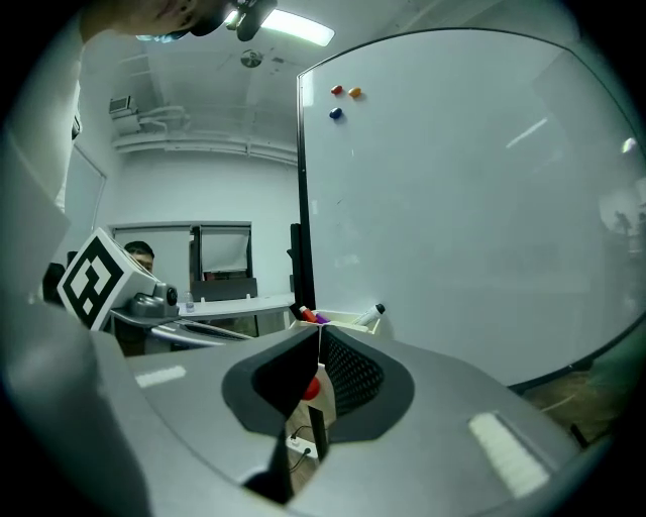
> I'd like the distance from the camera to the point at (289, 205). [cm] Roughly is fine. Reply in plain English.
Along the camera's viewing axis, the point at (289, 205) is 226 cm out.
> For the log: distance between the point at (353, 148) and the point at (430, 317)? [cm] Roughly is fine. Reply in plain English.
The distance separating the point at (353, 148) and the point at (430, 317) is roughly 30 cm.
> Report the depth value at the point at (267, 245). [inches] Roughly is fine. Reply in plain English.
The range from the camera to the point at (267, 245) is 81 in.
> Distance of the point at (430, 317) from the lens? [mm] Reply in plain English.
Seen from the camera, the point at (430, 317) lies at a depth of 173 mm.
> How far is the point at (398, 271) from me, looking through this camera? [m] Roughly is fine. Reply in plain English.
Relative to the camera, the point at (398, 271) sits at a depth of 0.20 m.
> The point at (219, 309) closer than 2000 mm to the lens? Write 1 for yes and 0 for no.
1
